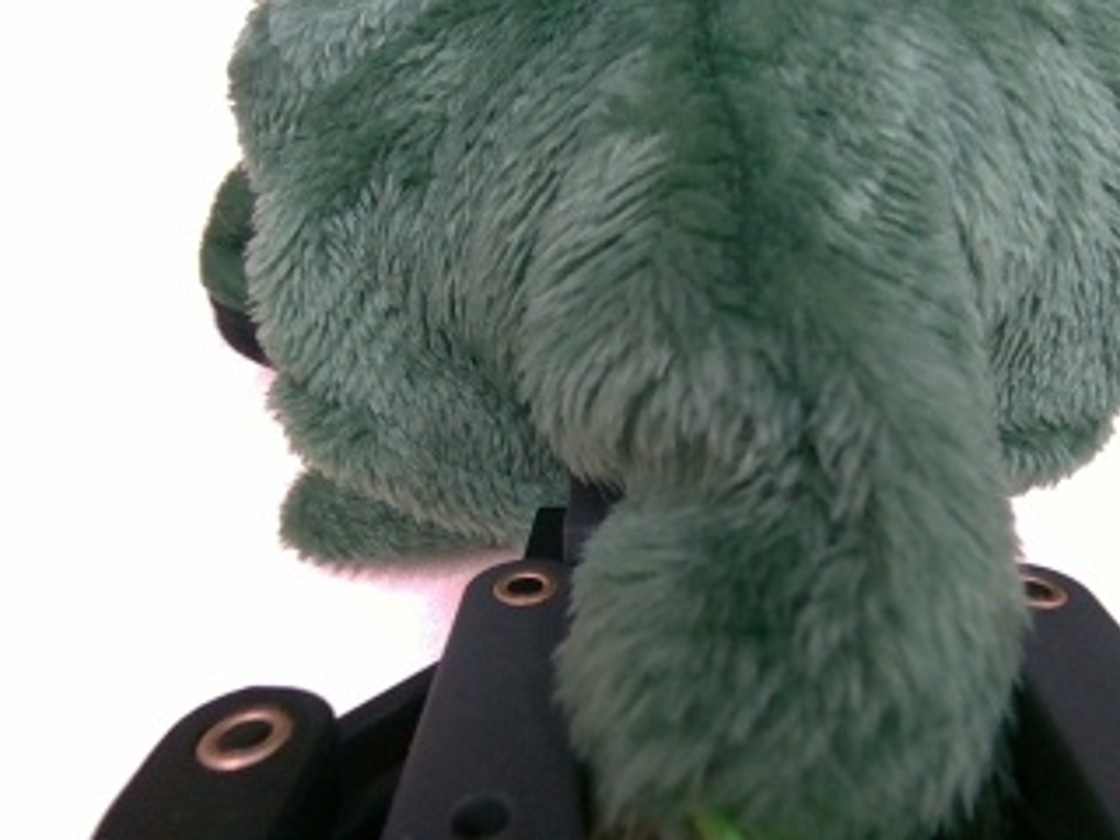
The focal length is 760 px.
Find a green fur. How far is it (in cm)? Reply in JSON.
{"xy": [764, 435], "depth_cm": 6.6}
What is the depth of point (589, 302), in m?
0.074
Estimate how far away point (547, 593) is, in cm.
8.1
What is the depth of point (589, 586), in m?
0.070
